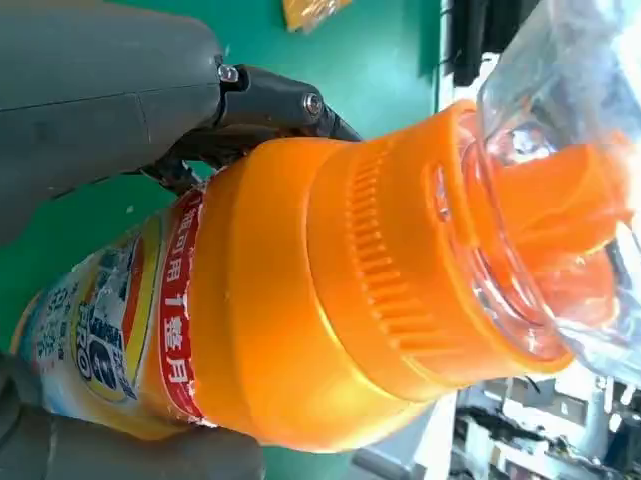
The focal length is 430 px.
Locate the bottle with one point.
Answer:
(275, 301)

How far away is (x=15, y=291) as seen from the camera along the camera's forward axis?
238 mm

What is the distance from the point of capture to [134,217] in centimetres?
30.3

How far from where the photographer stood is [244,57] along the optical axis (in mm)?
375

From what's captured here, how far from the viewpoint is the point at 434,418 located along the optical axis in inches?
69.84

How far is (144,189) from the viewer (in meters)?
0.31

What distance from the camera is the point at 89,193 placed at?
0.27 metres
